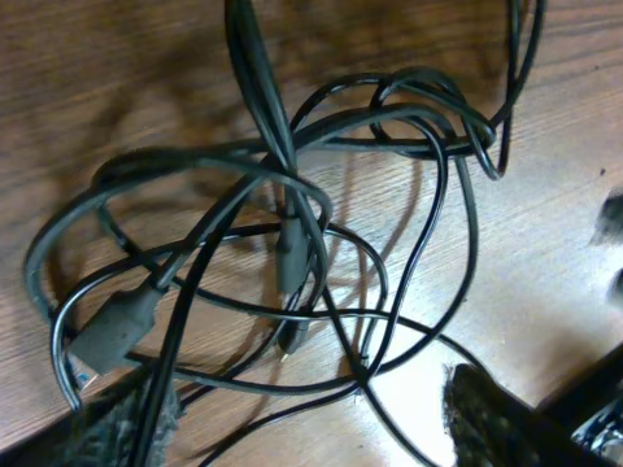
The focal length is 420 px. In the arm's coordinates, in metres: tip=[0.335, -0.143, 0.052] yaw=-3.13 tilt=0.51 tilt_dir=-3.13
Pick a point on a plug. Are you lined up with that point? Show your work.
Plug: at (120, 323)
Going straight down, the gripper lands at: (222, 256)
Offset right in the picture ≈ -0.036 m
Offset up in the picture ≈ -0.011 m
Picture right, in the arm's axes = (cos(yaw), sin(yaw)) = (cos(-3.13), sin(-3.13)) = (-1.000, -0.012)
Picture up, in the arm's axes = (-sin(yaw), cos(yaw)) = (0.012, -1.000)
Move = offset right × picture right + offset up × picture up = -0.036 × (-1.000, -0.012) + (-0.011) × (0.012, -1.000) = (0.036, 0.011) m
Goal = tip + move = (0.335, -0.143) + (0.036, 0.011) = (0.371, -0.132) m
Length of the move = √(0.036² + 0.011²) = 0.038 m
Lined up (within 0.02 m)? 0.038 ≥ 0.02, so no
